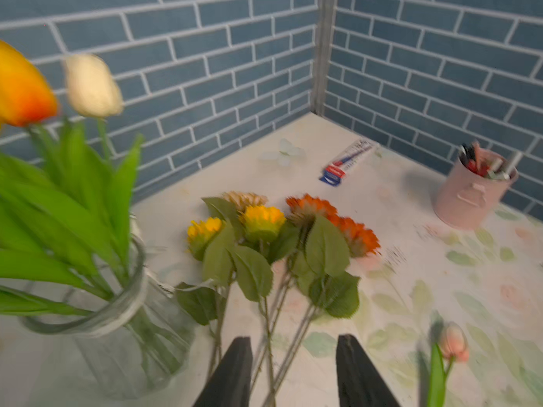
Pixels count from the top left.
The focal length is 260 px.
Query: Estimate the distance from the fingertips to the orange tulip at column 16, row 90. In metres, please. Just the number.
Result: 0.214
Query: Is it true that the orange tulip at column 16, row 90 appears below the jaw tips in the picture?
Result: no
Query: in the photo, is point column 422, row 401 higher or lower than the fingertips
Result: lower
